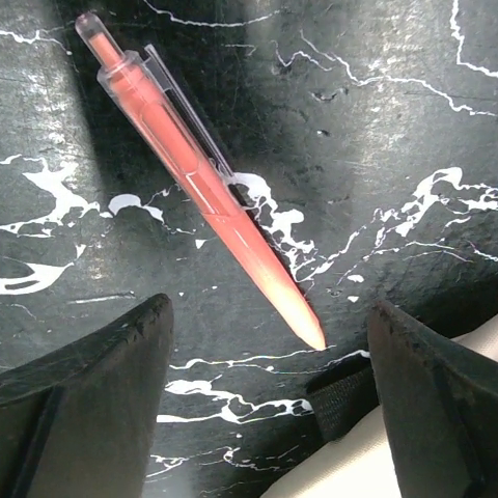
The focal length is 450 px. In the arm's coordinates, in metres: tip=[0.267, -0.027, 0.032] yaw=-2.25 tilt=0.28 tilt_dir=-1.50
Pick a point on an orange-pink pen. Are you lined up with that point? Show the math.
Orange-pink pen: pixel (135, 78)
Where the gripper would land: (261, 282)
Gap right in the image ≈ -0.030 m
Gap up in the image ≈ 0.074 m
Image right, in the arm's axes = (cos(yaw), sin(yaw)) = (cos(-2.25), sin(-2.25)) = (-0.628, -0.778)
Image up, in the arm's axes = (-sin(yaw), cos(yaw)) = (0.778, -0.628)
Move = gap right * image right + gap up * image up = -0.030 * (-0.628, -0.778) + 0.074 * (0.778, -0.628) = (0.076, -0.023) m
New position = tip + move = (0.267, -0.027) + (0.076, -0.023) = (0.343, -0.050) m
Length of the move = sqrt(0.076^2 + (-0.023)^2) = 0.079 m
Lined up (within 0.02 m)? 0.079 >= 0.02, so no
